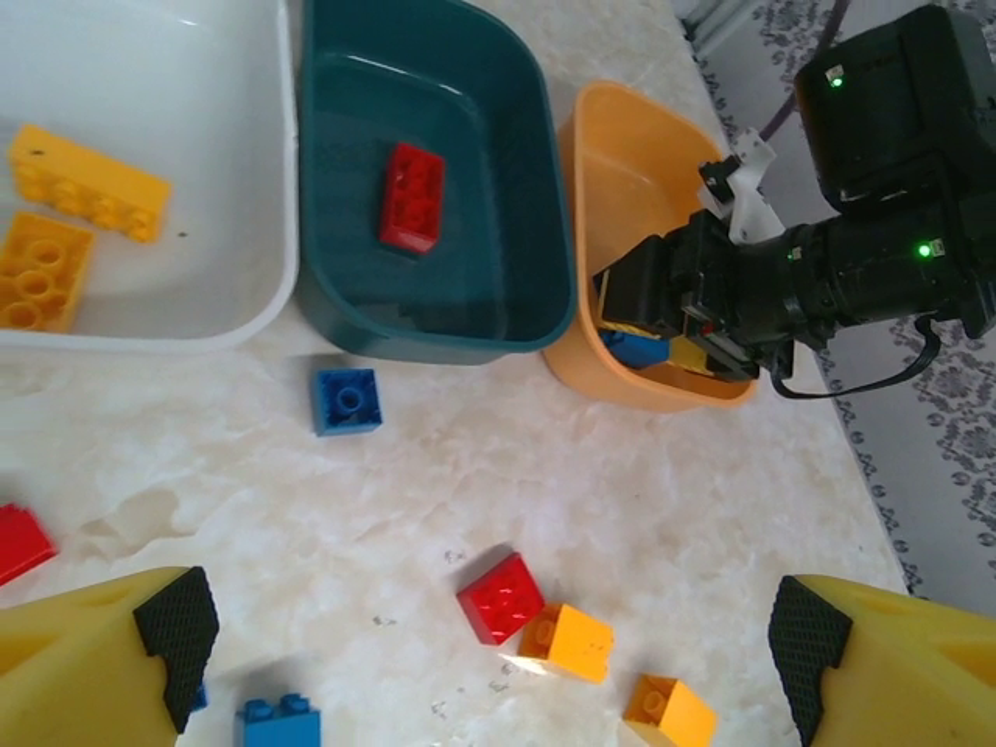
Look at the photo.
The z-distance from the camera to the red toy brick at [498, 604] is 33.7 cm.
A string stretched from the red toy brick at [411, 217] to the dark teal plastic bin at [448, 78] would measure 13.3 cm.
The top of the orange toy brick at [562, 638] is 3.2 cm above the work surface.
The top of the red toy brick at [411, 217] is 2.6 cm above the work surface.
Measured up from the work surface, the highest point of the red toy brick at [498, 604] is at 1.9 cm.
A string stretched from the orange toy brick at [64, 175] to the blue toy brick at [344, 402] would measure 16.7 cm.
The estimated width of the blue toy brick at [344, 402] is 3.4 cm.
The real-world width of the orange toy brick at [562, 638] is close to 4.7 cm.
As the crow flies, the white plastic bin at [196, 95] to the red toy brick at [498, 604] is 33.9 cm.
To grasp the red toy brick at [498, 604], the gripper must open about 4.2 cm.
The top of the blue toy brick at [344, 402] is 2.3 cm above the work surface.
